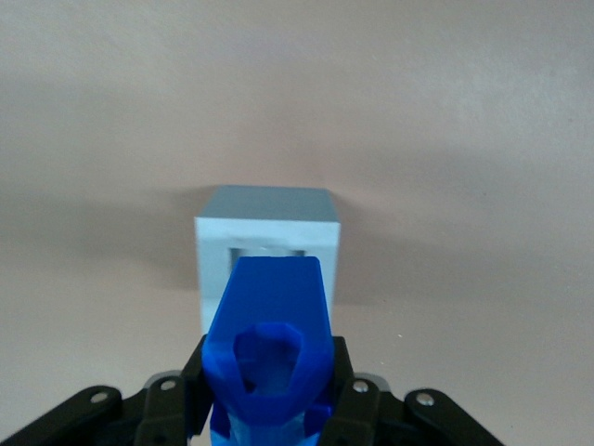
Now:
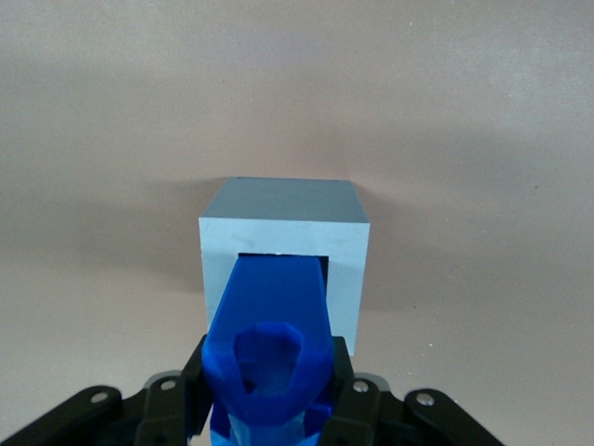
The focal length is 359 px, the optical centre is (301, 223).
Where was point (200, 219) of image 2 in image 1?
[197, 219]
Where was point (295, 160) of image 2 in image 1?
[278, 170]
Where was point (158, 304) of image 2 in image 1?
[152, 301]
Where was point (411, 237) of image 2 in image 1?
[380, 238]
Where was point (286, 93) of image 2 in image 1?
[270, 113]
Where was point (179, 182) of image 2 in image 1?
[175, 190]
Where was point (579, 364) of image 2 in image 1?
[529, 351]
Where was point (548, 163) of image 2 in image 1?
[494, 174]
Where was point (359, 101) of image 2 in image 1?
[333, 121]
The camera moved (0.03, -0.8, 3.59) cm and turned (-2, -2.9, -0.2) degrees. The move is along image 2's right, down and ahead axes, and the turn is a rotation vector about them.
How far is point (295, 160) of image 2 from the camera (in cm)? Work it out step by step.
In image 1: (278, 170)
Lens distortion: small
With the camera's turn undone = (278, 170) rotated by (2, 2.9, 0.2) degrees = (296, 157)
Parallax in y = 157 − 160 = -3 px, too small to triangulate
Depth ≈ 25.2 cm
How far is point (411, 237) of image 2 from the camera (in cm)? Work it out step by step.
In image 1: (380, 238)
Lens distortion: small
With the camera's turn undone = (380, 238) rotated by (2, 2.9, 0.2) degrees = (399, 226)
Parallax in x = 399 − 411 = -12 px
Pixels from centre = 399 − 301 = 98 px
Depth = (focal length × move right − pixels from centre × move ahead) / parallax = (359 × 0.03 − 98 × 3.59) / (-12) = (10.77 − 351.82) / (-12) = -341.05 / (-12) = 28.4 cm
